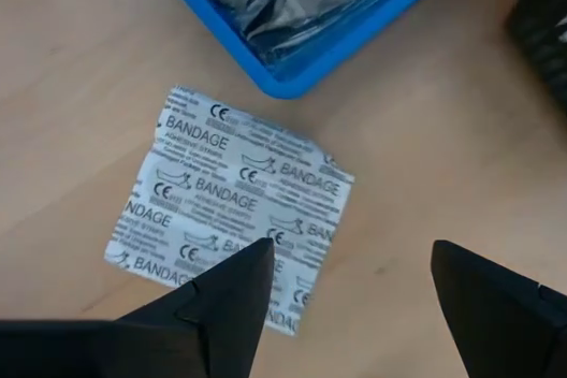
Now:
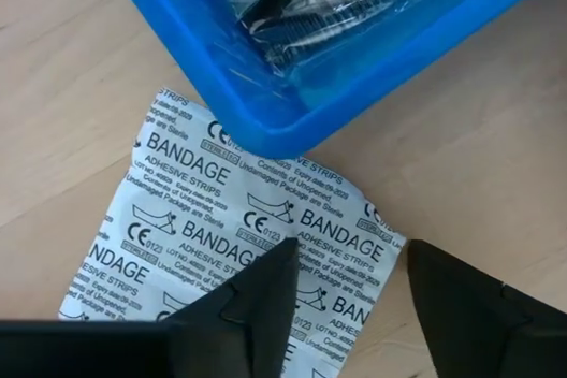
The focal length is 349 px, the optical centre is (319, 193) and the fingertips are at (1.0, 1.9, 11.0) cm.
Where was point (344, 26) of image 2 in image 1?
[310, 32]
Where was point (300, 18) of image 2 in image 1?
[279, 30]
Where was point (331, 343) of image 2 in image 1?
[309, 257]
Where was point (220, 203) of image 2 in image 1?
[222, 163]
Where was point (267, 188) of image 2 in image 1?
[256, 149]
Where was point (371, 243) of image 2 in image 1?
[330, 182]
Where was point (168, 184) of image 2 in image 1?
[182, 152]
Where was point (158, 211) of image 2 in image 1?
[176, 172]
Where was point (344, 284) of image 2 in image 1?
[314, 214]
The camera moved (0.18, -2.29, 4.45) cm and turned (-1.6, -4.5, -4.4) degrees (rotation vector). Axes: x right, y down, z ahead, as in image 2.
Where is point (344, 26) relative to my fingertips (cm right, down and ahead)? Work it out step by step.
Match in image 1: (310, 32)
Lens distortion: small
Corrected for the turn = (310, 32) rotated by (1.6, 4.5, 4.4) degrees = (350, 20)
Parallax in x = 350 - 344 = 6 px, too small to triangulate
Depth by eye: about 10.0 cm
Right of the camera = (x - centre x) * depth / focal length = (344 - 319) * 10.0 / 349 = 0.7 cm
Down from the camera = (y - centre y) * depth / focal length = (26 - 193) * 10.0 / 349 = -4.8 cm
From the fingertips = (right, down, depth) - fingertips = (0.7, -4.8, 10.0) - (1.0, 1.9, 11.0) = (-0.3, -6.7, -1.0) cm
If I closed now, would that point be between the fingertips? no
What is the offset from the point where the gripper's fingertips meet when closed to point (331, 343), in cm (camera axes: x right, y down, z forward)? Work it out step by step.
Match in image 1: (309, 257)
Lens distortion: small
Corrected for the turn = (309, 257) rotated by (1.6, 4.5, 4.4) degrees = (332, 247)
Parallax in y = 247 - 343 = -96 px
Pixels from centre = 247 - 193 = 54 px
Depth = (focal length * move down - pixels from centre * move ahead) / parallax = (349 * (-2.29) - 54 * 4.45) / (-96) = (-799.21 - 240.3) / (-96) = -1039.51 / (-96) = 10.8 cm
Right of the camera = (x - centre x) * depth / focal length = (331 - 319) * 10.8 / 349 = 0.4 cm
Down from the camera = (y - centre y) * depth / focal length = (343 - 193) * 10.8 / 349 = 4.6 cm
From the fingertips = (right, down, depth) - fingertips = (0.4, 4.6, 10.8) - (1.0, 1.9, 11.0) = (-0.6, 2.7, -0.2) cm
If I closed now, would that point be between the fingertips? no
